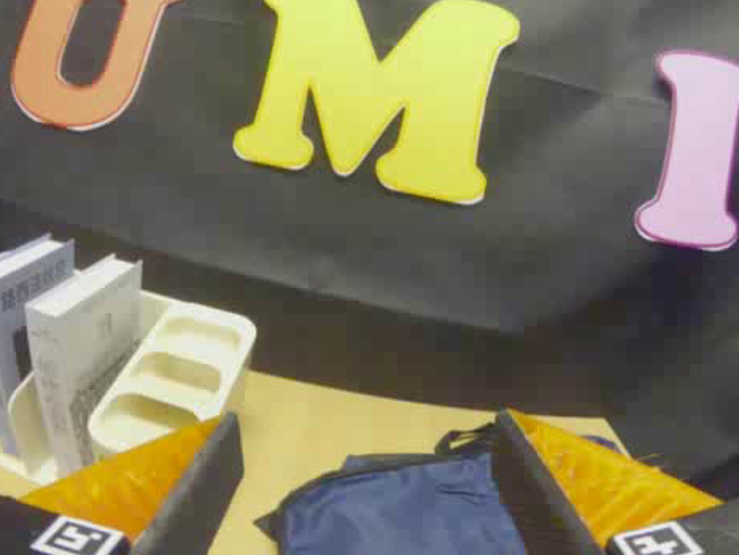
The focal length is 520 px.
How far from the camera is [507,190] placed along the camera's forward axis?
2.243 ft

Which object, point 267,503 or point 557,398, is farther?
point 557,398

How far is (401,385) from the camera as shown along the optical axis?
30.92 inches

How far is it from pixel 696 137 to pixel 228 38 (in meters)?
0.710

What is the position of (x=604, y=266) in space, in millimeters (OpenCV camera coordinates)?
(329, -14, 681)

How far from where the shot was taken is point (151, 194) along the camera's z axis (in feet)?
2.489

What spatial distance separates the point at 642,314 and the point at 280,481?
1.843ft

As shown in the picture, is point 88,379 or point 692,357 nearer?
point 88,379

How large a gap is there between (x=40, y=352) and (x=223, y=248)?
423 mm

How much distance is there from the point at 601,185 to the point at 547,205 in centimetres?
8.4

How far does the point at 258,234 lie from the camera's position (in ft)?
2.449

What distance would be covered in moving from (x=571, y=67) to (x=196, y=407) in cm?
66.1

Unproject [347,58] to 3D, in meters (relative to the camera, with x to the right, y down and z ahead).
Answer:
(-0.030, -0.345, 0.669)

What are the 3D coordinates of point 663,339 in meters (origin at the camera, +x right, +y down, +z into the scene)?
(0.443, 0.114, 0.700)

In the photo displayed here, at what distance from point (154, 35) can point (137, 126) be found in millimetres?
170

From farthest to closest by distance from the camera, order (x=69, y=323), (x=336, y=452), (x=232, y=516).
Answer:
(x=336, y=452), (x=232, y=516), (x=69, y=323)

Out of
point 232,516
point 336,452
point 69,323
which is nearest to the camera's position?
point 69,323

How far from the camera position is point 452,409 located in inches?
32.84

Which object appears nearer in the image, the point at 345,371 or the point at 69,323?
the point at 69,323

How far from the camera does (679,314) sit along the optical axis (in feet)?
2.233

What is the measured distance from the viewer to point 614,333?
0.715 m

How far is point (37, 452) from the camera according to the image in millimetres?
412

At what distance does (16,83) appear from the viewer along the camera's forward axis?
2.454ft
